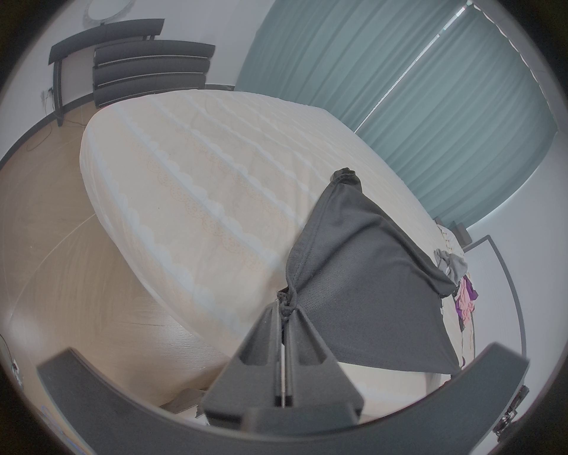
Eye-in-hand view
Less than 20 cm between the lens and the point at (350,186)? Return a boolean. false
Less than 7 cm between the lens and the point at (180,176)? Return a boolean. false
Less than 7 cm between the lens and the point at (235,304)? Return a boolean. false
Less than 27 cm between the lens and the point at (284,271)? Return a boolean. true
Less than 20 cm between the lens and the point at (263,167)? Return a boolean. false
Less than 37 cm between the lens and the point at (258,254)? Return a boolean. true
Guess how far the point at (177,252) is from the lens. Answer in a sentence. The camera is separated from the point at (177,252) by 12.9 cm.
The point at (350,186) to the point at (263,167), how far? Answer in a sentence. The straight-line distance between the point at (350,186) and the point at (263,167) is 18.9 cm.
